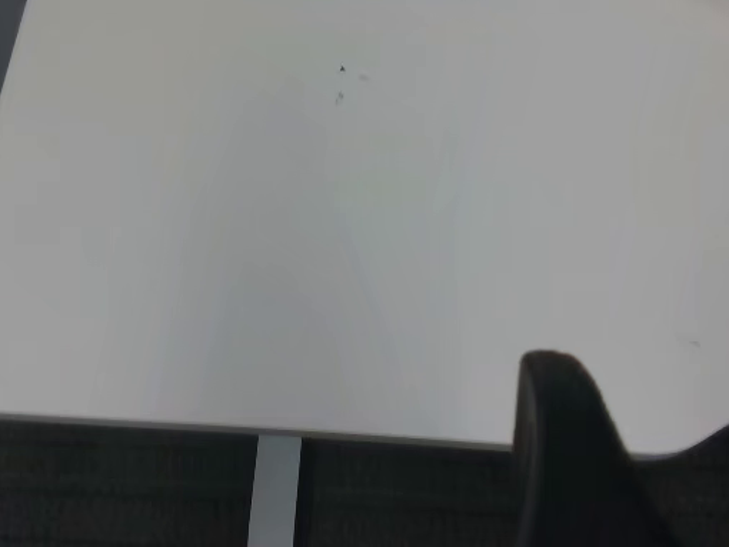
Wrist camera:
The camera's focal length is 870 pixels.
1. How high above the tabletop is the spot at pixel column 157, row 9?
0.0 cm
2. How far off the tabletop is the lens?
45.2 cm
